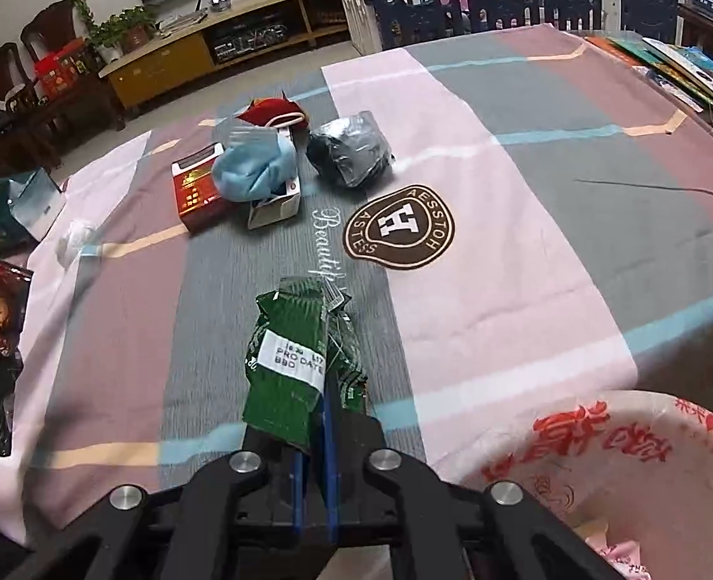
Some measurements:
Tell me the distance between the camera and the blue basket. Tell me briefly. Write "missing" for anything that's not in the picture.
missing
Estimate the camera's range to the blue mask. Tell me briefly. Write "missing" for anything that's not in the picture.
Close to 275 mm.
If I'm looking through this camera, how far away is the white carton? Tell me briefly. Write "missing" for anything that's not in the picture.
Roughly 297 mm from the viewpoint.
